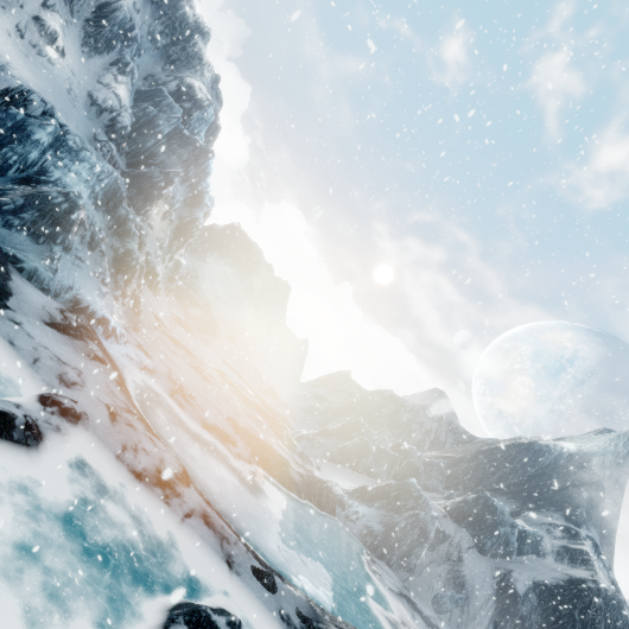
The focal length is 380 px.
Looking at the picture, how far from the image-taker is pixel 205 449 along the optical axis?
1496 cm

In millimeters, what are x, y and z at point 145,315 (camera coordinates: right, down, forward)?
(-11469, 74, 25556)

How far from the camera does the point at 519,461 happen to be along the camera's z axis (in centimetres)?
5043

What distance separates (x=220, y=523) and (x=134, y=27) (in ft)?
129

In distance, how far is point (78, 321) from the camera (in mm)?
11713

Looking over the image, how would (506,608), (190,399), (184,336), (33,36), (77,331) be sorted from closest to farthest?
(77,331)
(190,399)
(33,36)
(506,608)
(184,336)

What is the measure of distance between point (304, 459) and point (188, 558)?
1091 inches

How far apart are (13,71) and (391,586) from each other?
111 ft

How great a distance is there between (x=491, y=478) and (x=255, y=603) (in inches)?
1921

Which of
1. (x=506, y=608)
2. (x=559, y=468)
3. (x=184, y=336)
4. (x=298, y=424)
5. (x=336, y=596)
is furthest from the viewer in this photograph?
(x=298, y=424)

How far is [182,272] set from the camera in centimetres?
3949

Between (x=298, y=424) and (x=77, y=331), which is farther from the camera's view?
(x=298, y=424)

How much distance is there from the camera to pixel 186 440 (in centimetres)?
1406

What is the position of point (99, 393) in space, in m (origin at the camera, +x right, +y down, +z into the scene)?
(-5.53, 2.03, 9.61)

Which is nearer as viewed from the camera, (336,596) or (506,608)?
(336,596)

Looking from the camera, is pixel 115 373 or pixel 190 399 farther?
pixel 190 399

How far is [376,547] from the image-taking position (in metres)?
26.5

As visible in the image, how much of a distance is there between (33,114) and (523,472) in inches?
2315

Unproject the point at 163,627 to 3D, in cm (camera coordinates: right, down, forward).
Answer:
(-222, 459, 544)

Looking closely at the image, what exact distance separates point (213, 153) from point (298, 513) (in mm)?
31866

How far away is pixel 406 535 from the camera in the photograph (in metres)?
27.9

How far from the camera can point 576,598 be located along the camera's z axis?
28432 mm

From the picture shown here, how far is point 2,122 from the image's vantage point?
1470cm
